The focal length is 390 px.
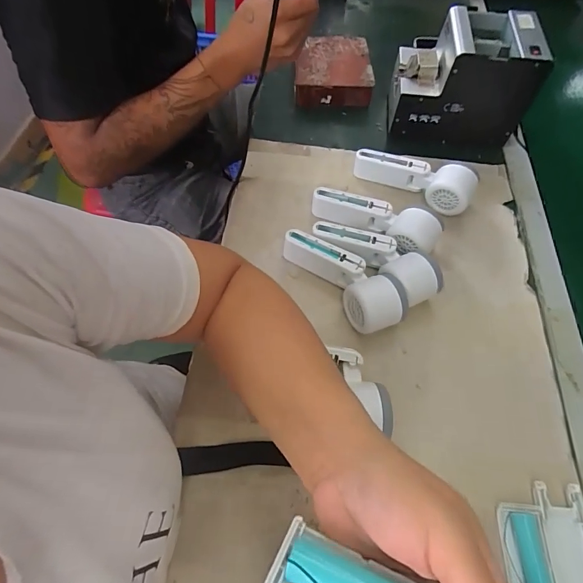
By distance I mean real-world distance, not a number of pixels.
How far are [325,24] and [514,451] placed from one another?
0.858 metres

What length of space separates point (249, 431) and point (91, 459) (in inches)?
8.15

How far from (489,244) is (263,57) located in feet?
1.256

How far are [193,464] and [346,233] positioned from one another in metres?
0.307

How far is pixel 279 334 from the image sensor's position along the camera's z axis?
272 millimetres

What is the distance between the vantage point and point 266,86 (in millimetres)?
645

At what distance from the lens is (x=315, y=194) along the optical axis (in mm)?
519

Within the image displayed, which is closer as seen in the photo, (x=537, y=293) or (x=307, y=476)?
(x=307, y=476)

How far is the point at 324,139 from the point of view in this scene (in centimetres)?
67.3

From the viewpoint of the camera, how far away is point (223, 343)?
31.0cm

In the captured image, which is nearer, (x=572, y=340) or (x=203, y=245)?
(x=203, y=245)

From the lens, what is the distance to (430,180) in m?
0.547

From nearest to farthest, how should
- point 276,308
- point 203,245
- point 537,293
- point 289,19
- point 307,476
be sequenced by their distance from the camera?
1. point 307,476
2. point 276,308
3. point 203,245
4. point 289,19
5. point 537,293

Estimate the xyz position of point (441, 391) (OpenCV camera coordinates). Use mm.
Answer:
(163, 108, 441)

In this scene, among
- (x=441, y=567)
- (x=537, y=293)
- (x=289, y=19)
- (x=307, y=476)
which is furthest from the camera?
(x=537, y=293)

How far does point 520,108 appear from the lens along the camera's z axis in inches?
22.31

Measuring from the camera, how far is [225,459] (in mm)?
395

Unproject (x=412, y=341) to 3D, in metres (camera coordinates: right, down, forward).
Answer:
(0.141, 0.057, 0.467)

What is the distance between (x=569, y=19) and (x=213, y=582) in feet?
4.279

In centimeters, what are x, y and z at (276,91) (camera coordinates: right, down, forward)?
(-2.6, -33.8, 64.6)

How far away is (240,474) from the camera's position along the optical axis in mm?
386

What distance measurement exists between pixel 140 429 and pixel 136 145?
1.272ft

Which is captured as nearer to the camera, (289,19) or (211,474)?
(211,474)
